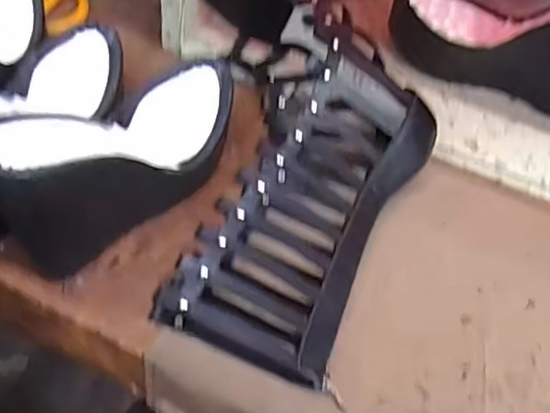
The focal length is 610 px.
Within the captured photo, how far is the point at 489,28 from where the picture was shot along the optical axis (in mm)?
625

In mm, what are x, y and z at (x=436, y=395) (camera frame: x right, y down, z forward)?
(110, 129, 426)

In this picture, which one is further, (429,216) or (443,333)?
(429,216)

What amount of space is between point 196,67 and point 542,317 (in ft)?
1.11

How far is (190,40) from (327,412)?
38.7 cm

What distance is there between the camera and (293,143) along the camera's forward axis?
472mm

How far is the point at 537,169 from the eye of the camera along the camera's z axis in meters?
0.57

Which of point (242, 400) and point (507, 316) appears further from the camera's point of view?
point (507, 316)

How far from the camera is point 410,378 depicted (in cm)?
43.3

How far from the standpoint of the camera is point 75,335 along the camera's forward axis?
0.44 m

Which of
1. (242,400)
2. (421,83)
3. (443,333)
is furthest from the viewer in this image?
(421,83)

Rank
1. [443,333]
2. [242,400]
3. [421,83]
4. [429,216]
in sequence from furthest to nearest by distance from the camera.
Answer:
[421,83] > [429,216] > [443,333] > [242,400]

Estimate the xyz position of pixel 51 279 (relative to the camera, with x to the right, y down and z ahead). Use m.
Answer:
(-0.163, 0.054, 0.441)

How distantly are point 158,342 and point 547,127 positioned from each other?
0.43m

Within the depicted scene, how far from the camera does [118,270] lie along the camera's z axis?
0.45 m

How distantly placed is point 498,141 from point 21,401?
0.85 m

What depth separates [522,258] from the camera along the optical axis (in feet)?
1.67

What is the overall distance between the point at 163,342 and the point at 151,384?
44mm

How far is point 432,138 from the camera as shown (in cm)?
53.3

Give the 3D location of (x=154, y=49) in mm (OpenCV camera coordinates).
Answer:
(-123, -160, 622)

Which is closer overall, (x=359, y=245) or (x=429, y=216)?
(x=359, y=245)

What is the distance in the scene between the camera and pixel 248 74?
0.59m

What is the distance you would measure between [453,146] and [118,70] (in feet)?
1.01
